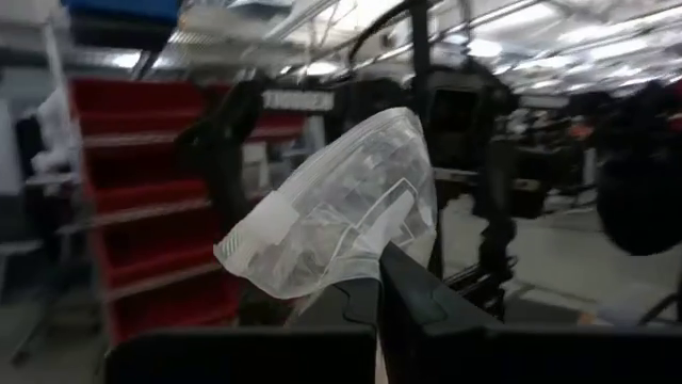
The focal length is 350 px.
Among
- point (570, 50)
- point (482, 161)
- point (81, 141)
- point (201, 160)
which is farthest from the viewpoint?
point (570, 50)

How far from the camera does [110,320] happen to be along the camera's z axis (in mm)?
1489

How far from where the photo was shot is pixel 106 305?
4.832 ft

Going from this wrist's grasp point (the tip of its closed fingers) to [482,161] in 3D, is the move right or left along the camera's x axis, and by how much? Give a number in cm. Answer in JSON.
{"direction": "right", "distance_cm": 10.8}

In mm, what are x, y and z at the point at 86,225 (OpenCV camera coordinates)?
(-1068, 127, 1423)

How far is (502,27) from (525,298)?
3491mm

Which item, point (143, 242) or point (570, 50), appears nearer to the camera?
point (143, 242)

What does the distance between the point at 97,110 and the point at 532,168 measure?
170.1 centimetres

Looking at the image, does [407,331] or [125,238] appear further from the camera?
[125,238]

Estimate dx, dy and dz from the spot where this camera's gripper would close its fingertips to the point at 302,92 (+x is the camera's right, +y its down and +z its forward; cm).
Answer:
(-6.1, -14.5, 31.3)

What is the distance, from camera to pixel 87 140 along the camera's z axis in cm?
139.9

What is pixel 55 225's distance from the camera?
234.9cm

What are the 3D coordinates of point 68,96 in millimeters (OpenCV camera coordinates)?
(-1093, -392, 1358)

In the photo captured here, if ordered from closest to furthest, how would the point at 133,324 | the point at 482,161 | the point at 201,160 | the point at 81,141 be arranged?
the point at 482,161
the point at 201,160
the point at 81,141
the point at 133,324

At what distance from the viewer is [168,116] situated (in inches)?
62.60

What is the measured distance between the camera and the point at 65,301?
2339 millimetres

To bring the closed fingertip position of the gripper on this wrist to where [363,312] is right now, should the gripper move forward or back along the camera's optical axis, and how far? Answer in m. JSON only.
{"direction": "back", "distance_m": 0.047}

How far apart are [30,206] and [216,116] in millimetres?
2661

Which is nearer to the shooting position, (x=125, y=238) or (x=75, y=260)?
(x=125, y=238)

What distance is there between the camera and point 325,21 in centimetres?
442.9

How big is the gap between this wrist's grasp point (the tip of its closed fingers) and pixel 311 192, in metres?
0.030

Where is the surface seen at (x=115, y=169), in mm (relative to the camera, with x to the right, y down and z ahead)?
(-1035, -118, 1554)

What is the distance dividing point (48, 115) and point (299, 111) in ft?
5.602

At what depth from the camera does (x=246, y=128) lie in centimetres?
47.3

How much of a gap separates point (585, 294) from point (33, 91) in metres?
4.094

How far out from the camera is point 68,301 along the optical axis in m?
2.344

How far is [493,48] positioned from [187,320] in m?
4.607
